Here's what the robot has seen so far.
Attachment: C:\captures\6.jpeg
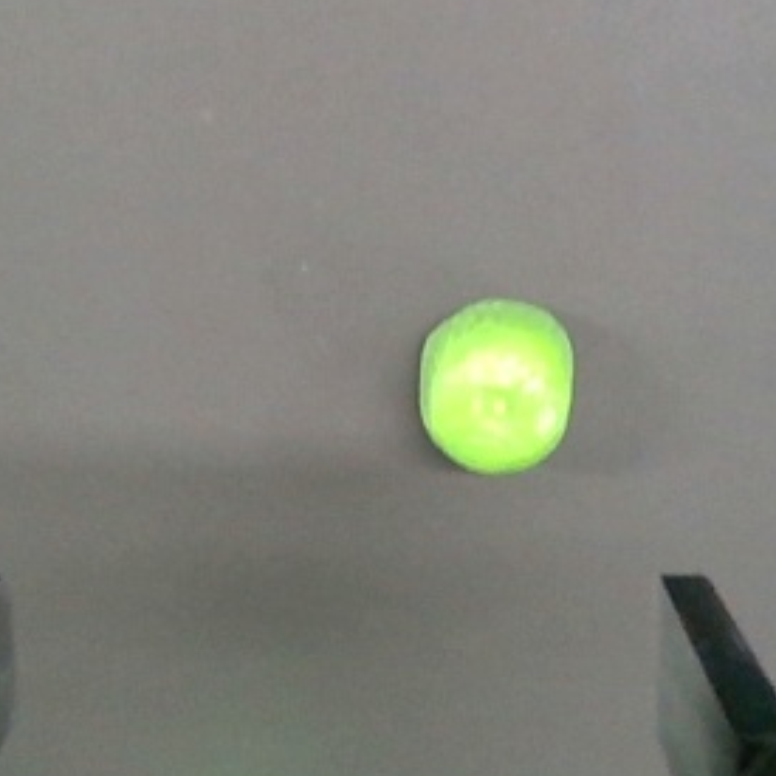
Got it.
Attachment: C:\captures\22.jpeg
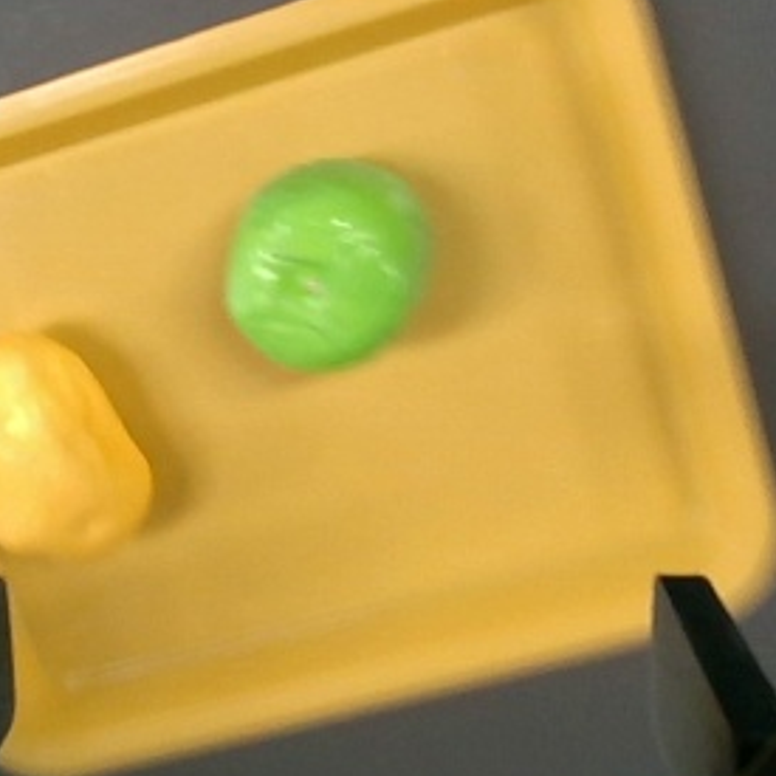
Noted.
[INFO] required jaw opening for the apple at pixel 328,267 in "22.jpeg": 65 mm
